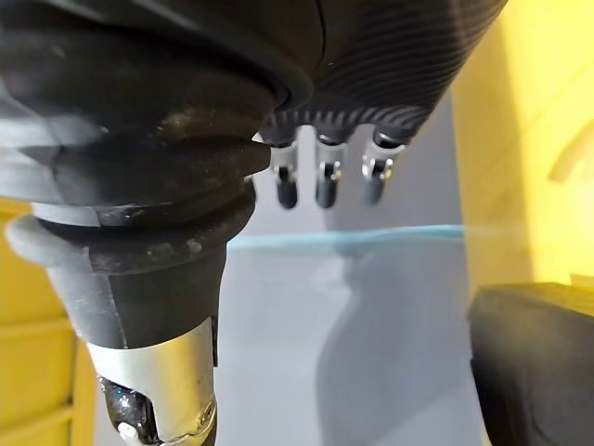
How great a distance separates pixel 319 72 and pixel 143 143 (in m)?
0.05

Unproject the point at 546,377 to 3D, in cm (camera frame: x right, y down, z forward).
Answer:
(12.0, 6.7, 13.0)

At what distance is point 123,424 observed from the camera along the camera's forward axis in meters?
0.09

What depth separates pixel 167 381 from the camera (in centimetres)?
8.4

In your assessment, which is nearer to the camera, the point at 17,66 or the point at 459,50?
the point at 17,66

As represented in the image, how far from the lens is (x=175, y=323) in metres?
0.08

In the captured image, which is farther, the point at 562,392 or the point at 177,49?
the point at 562,392

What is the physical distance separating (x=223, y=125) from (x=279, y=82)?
0.02 metres

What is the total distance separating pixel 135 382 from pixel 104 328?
0.02 m

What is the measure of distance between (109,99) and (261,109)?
0.107ft

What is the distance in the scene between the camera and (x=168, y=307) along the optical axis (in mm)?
73

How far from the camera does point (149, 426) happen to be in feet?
0.29

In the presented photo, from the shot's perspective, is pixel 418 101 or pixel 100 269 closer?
pixel 100 269

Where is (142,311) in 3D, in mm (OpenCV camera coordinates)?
(-37, 19, 71)

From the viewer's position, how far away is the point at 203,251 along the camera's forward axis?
0.07 meters

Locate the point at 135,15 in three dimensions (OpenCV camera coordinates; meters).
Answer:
(-0.022, -0.031, 0.039)

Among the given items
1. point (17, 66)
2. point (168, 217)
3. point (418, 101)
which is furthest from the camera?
point (418, 101)

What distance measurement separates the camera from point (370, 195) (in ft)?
0.62

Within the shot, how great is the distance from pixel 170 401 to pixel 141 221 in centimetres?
6.3

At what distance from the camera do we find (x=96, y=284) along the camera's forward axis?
6.4 cm

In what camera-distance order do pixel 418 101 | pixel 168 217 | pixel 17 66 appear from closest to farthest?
pixel 17 66, pixel 168 217, pixel 418 101

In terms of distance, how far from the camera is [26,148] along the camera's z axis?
0.04 m

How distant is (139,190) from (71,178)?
10mm
